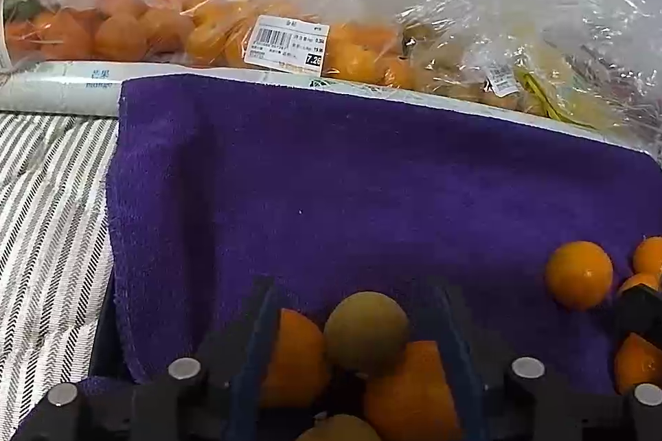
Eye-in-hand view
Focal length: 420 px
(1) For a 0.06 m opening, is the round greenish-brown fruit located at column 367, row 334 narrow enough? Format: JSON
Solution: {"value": true}
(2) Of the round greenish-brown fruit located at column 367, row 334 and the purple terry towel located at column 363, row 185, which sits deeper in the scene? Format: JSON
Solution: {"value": "purple terry towel"}
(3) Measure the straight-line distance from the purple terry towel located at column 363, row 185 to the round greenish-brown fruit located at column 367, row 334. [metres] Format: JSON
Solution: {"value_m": 0.109}
